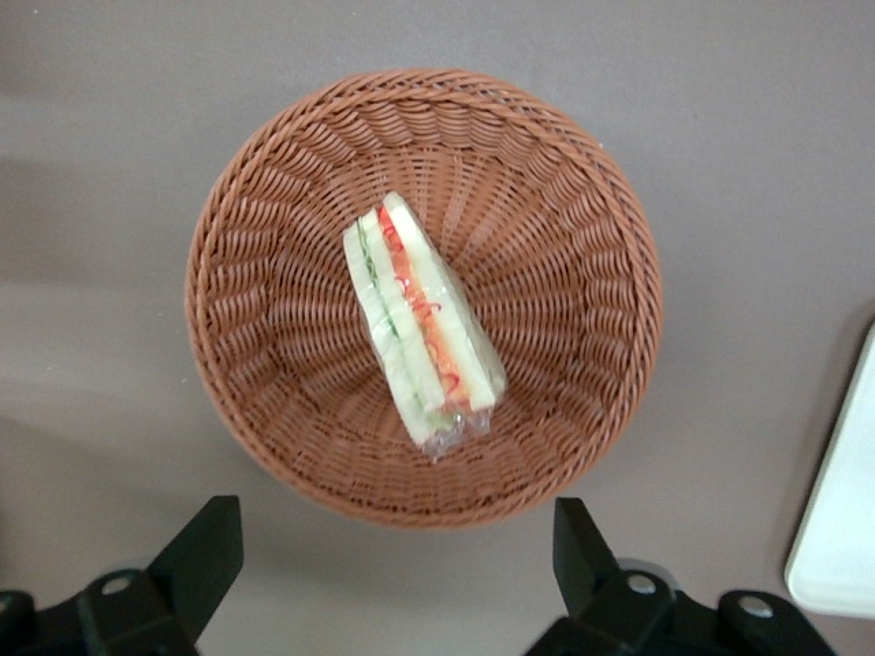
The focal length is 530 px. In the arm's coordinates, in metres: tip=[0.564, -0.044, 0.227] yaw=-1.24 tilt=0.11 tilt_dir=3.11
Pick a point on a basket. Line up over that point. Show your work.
Basket: at (248, 205)
Going straight down, the gripper lands at: (423, 385)
Offset right in the picture ≈ -0.109 m
Offset up in the picture ≈ 0.085 m
Picture right, in the arm's axes = (cos(yaw), sin(yaw)) = (cos(-1.24), sin(-1.24)) = (0.325, -0.946)
Picture up, in the arm's axes = (-sin(yaw), cos(yaw)) = (0.946, 0.325)
Move = offset right × picture right + offset up × picture up = -0.109 × (0.325, -0.946) + 0.085 × (0.946, 0.325) = (0.045, 0.131) m
Goal = tip + move = (0.564, -0.044) + (0.045, 0.131) = (0.609, 0.087) m
Distance to move = √(0.045² + 0.131²) = 0.139 m
Lined up before moving (within 0.02 m)? 0.139 ≥ 0.02, so no
